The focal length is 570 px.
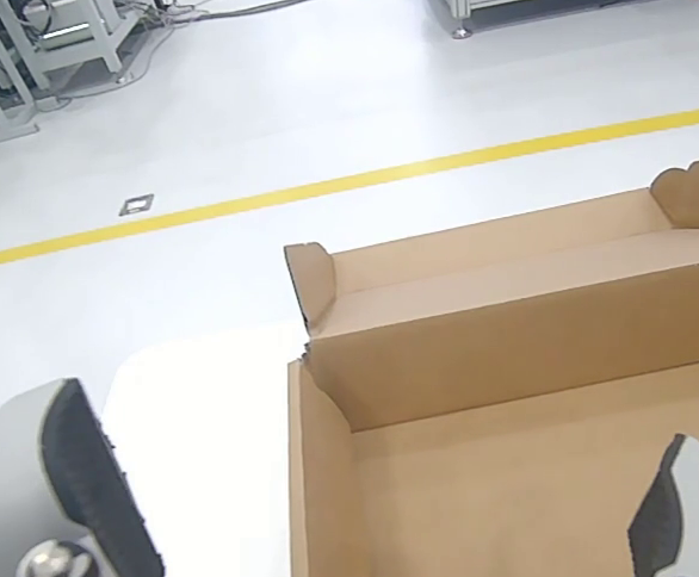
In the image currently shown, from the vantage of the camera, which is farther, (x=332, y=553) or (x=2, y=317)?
(x=2, y=317)

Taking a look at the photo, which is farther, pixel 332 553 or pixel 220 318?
pixel 220 318

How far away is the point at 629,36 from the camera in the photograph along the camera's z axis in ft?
8.74

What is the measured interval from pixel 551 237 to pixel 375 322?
26.0 centimetres

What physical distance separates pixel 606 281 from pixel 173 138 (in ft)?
8.80

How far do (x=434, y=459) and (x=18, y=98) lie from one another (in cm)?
393.7

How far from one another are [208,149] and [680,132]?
1808mm

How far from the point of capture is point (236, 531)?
30.3 cm

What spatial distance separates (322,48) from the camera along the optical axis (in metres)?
3.30

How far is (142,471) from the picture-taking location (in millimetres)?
350

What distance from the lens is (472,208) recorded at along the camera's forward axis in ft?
6.03

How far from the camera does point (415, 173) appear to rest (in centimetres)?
207.7

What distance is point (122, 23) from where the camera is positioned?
3.80 meters

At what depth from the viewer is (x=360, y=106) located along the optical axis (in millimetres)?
2608

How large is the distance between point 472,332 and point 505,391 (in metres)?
0.04

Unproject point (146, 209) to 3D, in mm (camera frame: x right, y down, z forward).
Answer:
(-763, -292, 2266)

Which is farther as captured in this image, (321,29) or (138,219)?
(321,29)

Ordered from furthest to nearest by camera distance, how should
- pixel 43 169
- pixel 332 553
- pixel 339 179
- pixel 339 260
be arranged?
pixel 43 169
pixel 339 179
pixel 339 260
pixel 332 553

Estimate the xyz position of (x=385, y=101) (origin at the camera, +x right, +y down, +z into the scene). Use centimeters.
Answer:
(15.6, -77.2, 259.3)

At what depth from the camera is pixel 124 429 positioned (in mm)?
381

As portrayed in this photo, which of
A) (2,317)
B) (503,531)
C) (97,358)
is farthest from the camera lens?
(2,317)

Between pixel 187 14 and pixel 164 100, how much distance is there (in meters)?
1.50

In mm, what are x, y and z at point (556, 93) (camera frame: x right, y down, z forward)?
(807, -751, 2364)
